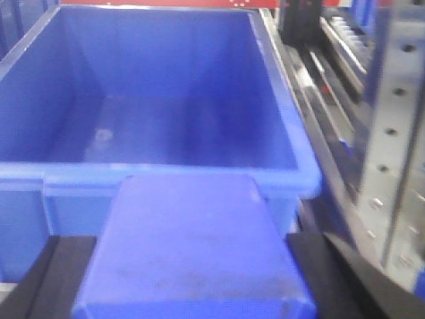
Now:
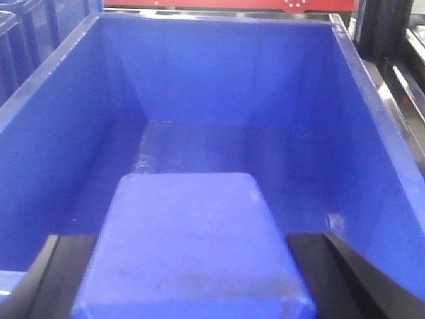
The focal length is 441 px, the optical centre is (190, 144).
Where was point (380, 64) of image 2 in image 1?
[301, 49]
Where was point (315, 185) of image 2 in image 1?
[240, 138]
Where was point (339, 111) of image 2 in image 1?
[254, 77]
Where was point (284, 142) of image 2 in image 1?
[218, 109]
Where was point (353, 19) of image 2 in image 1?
[277, 11]
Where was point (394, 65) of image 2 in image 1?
[310, 49]
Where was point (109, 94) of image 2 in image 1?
[71, 74]
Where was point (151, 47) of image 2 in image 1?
[105, 33]
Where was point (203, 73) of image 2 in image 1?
[150, 55]
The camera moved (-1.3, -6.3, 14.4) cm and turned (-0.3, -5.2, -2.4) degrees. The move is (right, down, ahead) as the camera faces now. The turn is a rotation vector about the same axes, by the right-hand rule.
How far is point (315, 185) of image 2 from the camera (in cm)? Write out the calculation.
Same point in image 1: (240, 138)
Lens distortion: small
With the camera's turn undone = (240, 138) rotated by (0.3, 5.2, 2.4) degrees = (281, 139)
Shift in y = 139 - 185 = -46 px
Pixels from centre = 139 - 144 = -5 px
Depth = (focal length * move down - pixels from centre * move ahead) / shift = (441 * (-6.3) - (-5) * 14.4) / (-46) = (-2778.3 - (-72)) / (-46) = -2706.3 / (-46) = 58.8 cm
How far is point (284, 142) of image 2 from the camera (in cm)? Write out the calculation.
Same point in image 1: (218, 109)
Lens distortion: small
With the camera's turn undone = (218, 109) rotated by (0.3, 5.2, 2.4) degrees = (260, 108)
Shift in y = 108 - 142 = -34 px
Pixels from centre = 108 - 144 = -36 px
Depth = (focal length * move down - pixels from centre * move ahead) / shift = (441 * (-6.3) - (-36) * 14.4) / (-34) = (-2778.3 - (-518.4)) / (-34) = -2259.9 / (-34) = 66.5 cm
